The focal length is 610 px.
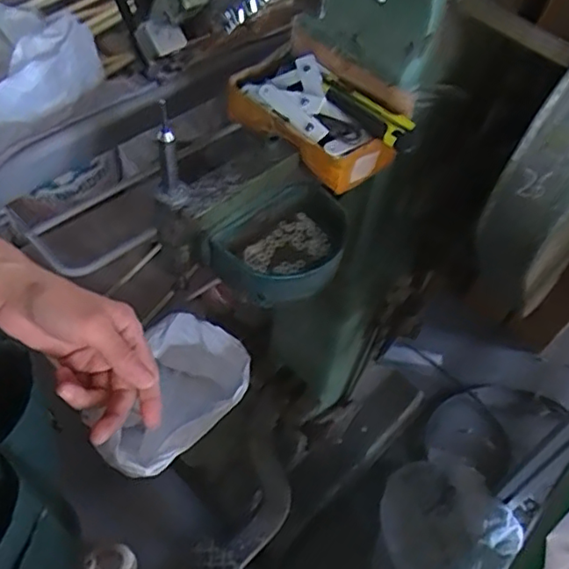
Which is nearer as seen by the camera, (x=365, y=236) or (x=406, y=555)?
(x=365, y=236)

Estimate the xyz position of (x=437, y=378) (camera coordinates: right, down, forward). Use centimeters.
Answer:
(40.0, 24.6, 157.9)

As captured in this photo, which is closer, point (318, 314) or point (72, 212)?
point (318, 314)

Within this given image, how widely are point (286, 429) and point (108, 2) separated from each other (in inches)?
36.84

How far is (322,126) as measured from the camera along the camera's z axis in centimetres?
64.6

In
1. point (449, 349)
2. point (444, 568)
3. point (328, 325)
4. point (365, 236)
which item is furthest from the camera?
point (449, 349)

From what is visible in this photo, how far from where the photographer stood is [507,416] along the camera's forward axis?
1.567 m

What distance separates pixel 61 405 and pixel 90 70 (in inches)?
30.92

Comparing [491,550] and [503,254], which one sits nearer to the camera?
[503,254]

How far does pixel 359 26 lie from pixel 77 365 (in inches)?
17.84

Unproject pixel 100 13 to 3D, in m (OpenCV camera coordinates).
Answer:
(-0.369, -0.544, 1.215)

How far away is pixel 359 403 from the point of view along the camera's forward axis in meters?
1.360

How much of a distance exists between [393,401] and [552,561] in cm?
96.7

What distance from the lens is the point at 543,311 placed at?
1.510 meters

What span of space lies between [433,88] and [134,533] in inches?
41.57

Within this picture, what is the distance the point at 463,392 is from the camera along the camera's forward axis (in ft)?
5.123

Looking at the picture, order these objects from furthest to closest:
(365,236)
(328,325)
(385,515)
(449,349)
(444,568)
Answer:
(449,349), (385,515), (444,568), (328,325), (365,236)

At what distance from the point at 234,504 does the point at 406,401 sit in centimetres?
45.5

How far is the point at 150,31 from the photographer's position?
14.10 inches

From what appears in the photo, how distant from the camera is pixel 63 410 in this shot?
134.5cm

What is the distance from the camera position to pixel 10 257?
1.361 feet

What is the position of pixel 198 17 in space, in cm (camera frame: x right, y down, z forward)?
(-5.1, -15.8, 35.7)

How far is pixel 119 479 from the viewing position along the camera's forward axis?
131.8cm
